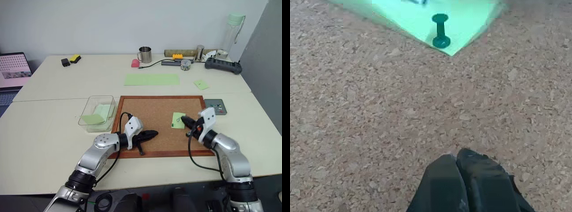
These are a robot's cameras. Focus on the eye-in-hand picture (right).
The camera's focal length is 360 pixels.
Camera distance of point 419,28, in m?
0.164 meters
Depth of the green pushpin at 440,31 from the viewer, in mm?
158 millimeters
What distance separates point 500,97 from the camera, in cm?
13.2 centimeters
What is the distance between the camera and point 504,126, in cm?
12.1 centimeters
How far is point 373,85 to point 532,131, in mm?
60 millimeters
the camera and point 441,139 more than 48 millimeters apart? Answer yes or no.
Yes
